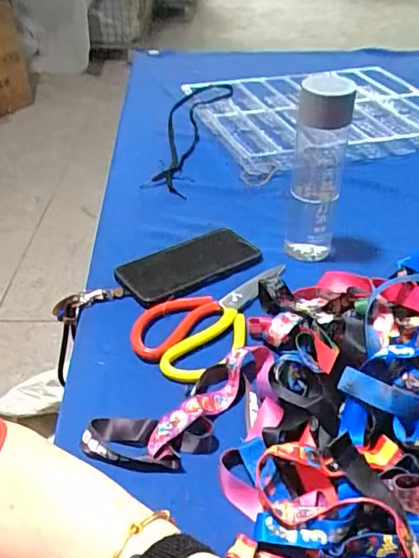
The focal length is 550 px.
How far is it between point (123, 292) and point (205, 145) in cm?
42.0

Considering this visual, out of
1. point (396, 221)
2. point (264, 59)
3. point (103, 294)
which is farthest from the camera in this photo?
point (264, 59)

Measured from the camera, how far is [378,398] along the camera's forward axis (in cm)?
43.1

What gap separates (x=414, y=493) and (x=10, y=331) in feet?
4.827

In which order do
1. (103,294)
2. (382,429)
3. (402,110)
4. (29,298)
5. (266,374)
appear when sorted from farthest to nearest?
(29,298)
(402,110)
(103,294)
(266,374)
(382,429)

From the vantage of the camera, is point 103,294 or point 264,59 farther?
point 264,59

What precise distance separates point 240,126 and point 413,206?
333mm

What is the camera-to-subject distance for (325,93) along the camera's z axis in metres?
0.559

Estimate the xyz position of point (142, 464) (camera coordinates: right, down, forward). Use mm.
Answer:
(-53, 147, 425)

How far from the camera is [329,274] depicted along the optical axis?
1.821 feet

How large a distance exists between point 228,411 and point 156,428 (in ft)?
0.226

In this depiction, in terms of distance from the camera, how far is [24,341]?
1622 mm

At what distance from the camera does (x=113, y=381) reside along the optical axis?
0.507 meters

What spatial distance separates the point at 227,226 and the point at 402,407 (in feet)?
1.160

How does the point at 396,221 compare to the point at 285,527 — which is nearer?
the point at 285,527

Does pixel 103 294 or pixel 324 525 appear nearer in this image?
pixel 324 525

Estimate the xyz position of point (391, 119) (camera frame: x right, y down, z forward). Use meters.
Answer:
(0.343, -0.301, 1.051)

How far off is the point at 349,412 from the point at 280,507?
106mm

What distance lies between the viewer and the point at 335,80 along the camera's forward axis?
56.8 cm

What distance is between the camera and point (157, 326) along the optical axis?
0.567m

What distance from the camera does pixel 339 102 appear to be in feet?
1.827

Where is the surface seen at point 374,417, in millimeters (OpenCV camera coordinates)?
(132, 111, 432)

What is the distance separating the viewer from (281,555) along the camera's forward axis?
1.193ft
